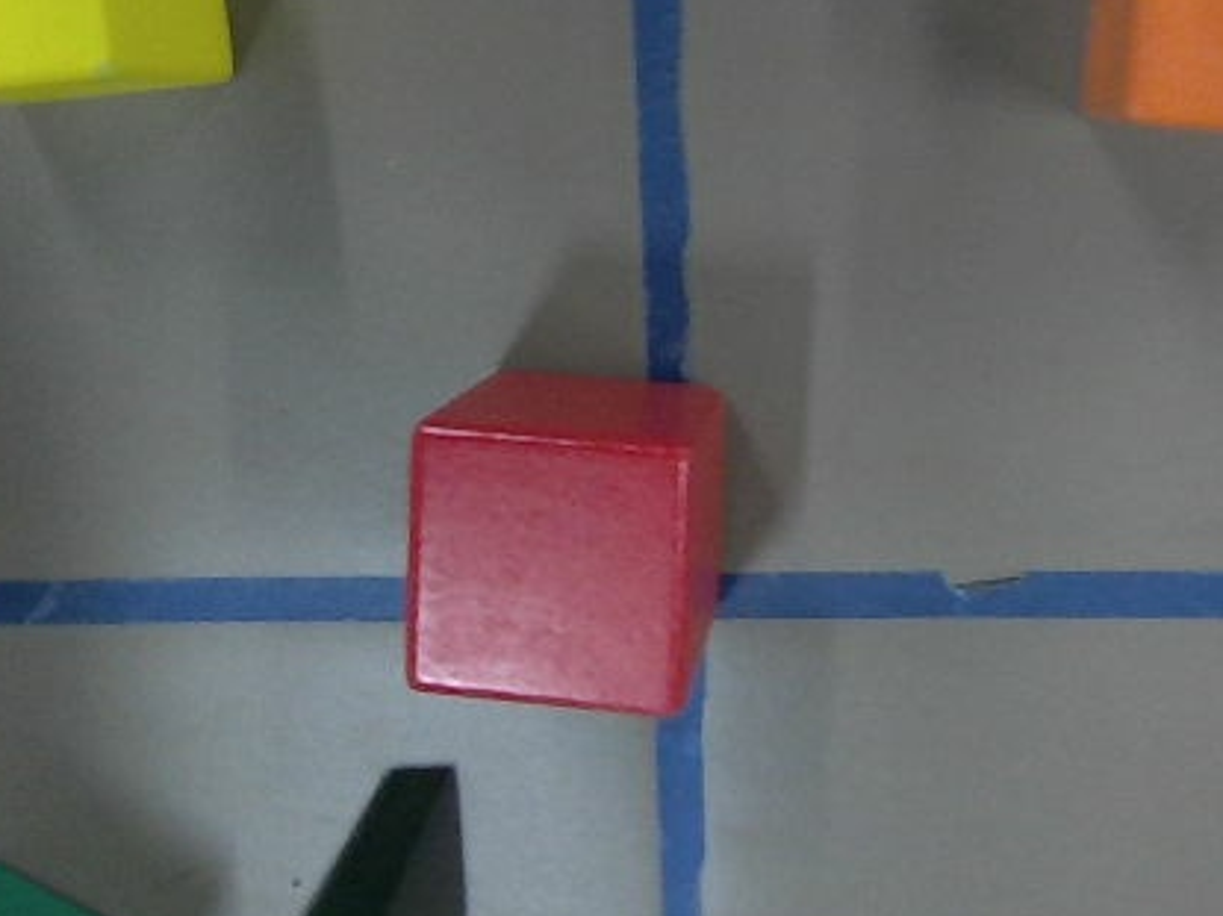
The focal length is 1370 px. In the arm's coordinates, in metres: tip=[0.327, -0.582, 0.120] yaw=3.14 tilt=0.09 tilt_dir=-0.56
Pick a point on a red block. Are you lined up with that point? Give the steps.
Red block: at (567, 493)
Spot straight below the gripper: (870, 536)
Offset right in the image ≈ -0.051 m
Offset up in the image ≈ 0.020 m
Image right, in the arm's axes = (cos(yaw), sin(yaw)) = (cos(3.14), sin(3.14)) = (-1.000, 0.002)
Image up, in the arm's axes = (-sin(yaw), cos(yaw)) = (-0.002, -1.000)
Move = offset right × image right + offset up × image up = -0.051 × (-1.000, 0.002) + 0.020 × (-0.002, -1.000) = (0.051, -0.020) m
Target = tip + move = (0.327, -0.582) + (0.051, -0.020) = (0.378, -0.602) m
Length of the move = √(0.051² + (-0.020)²) = 0.055 m
Lined up (within 0.02 m)? 0.055 ≥ 0.02, so no
